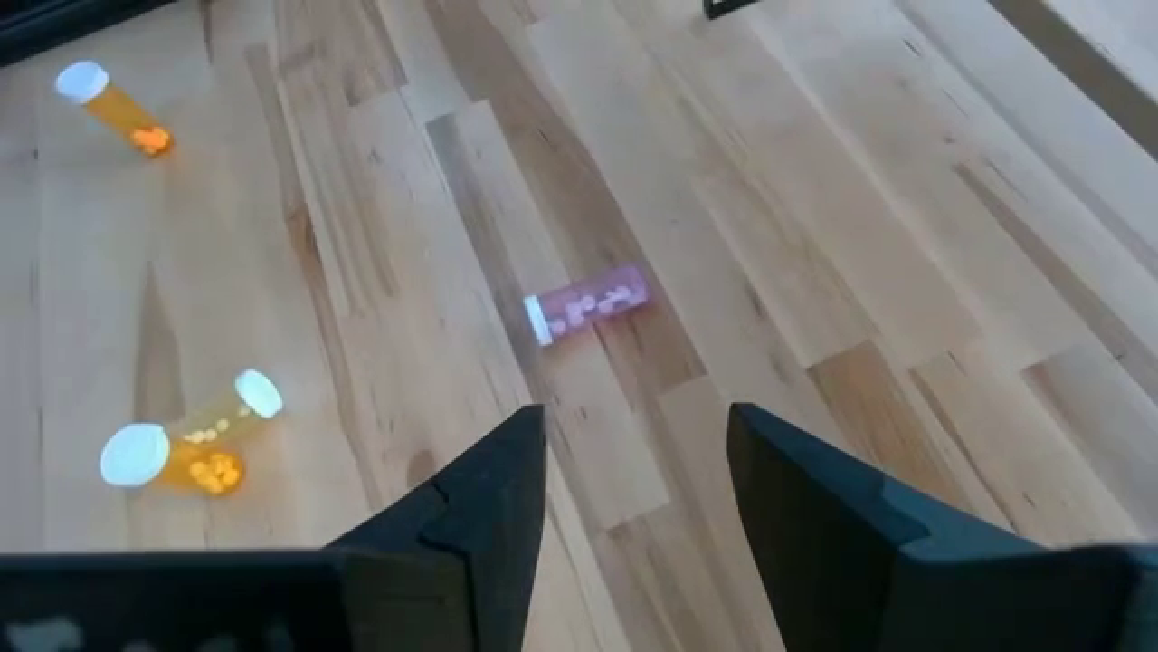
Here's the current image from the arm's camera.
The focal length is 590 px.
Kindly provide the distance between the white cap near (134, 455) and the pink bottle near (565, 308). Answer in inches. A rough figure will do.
Best guess: 8 in.
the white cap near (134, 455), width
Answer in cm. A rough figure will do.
I'd put it at 3 cm.
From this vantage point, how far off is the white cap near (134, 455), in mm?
250 mm or so.
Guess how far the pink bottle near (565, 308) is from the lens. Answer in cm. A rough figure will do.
About 31 cm.
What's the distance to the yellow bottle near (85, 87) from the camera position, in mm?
It's 348 mm away.
